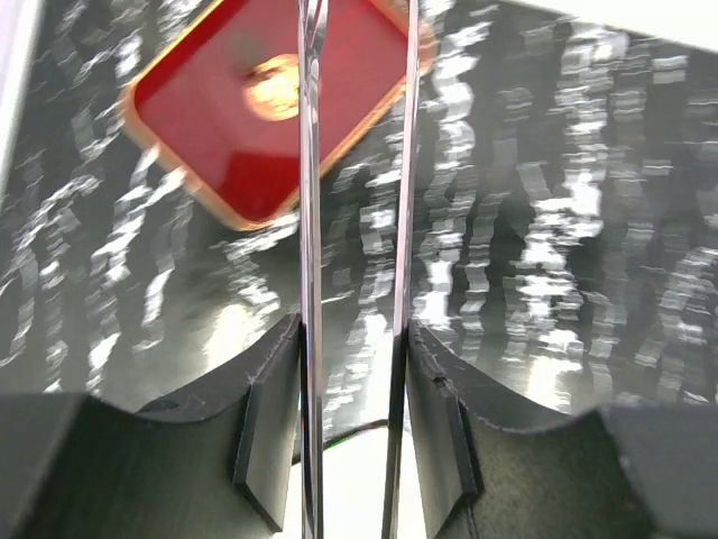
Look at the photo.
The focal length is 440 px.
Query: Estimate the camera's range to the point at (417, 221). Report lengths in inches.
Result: Roughly 16.0 in.
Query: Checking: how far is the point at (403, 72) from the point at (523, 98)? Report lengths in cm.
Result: Estimated: 12.0 cm.
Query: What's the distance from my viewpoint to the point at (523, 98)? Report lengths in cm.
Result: That's 41.7 cm.
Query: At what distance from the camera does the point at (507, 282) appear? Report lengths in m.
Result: Roughly 0.414 m.
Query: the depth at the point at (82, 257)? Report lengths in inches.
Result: The point at (82, 257) sits about 15.0 in away.
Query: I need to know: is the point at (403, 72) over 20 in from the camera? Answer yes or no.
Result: no
